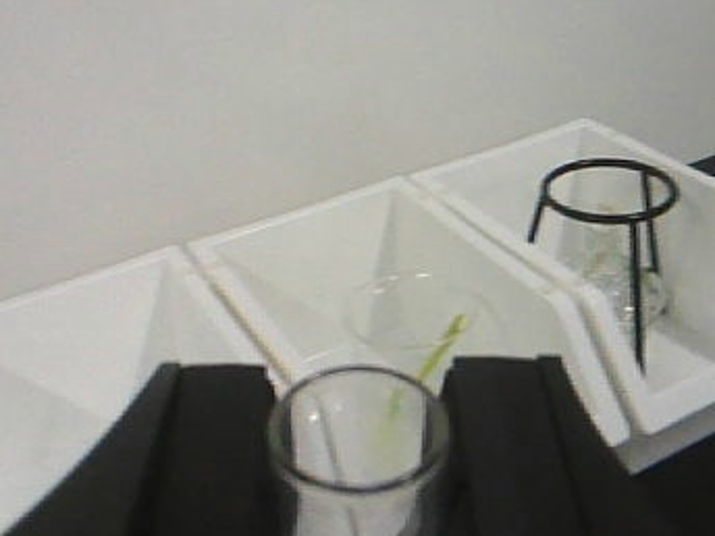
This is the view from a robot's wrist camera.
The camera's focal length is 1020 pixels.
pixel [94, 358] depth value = 63.6 cm
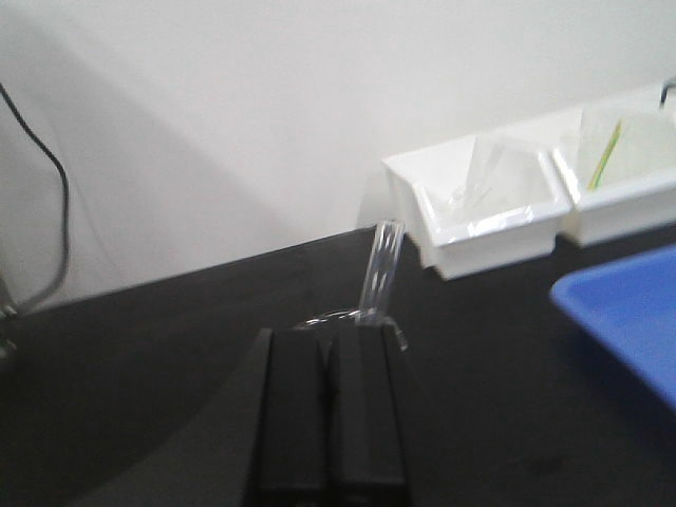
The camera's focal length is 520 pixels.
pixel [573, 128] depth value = 76.8 cm
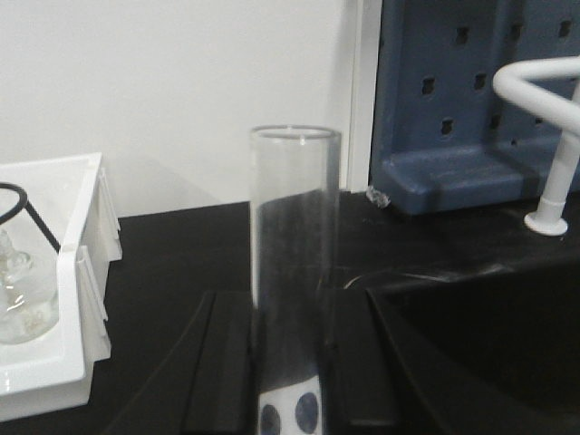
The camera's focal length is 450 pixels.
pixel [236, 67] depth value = 50.9 cm
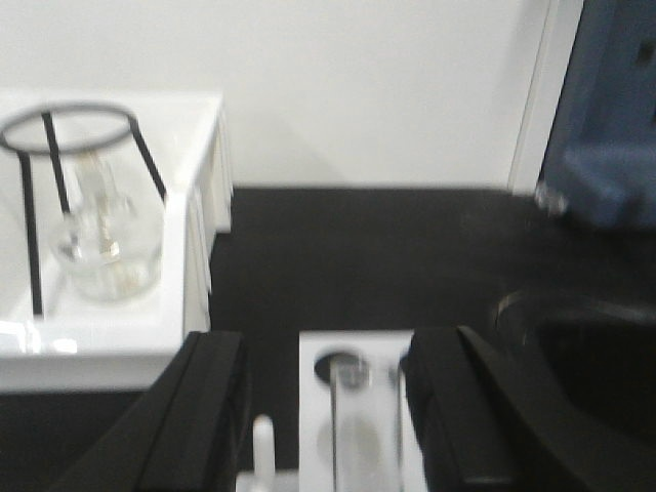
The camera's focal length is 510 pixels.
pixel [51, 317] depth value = 34.9 cm
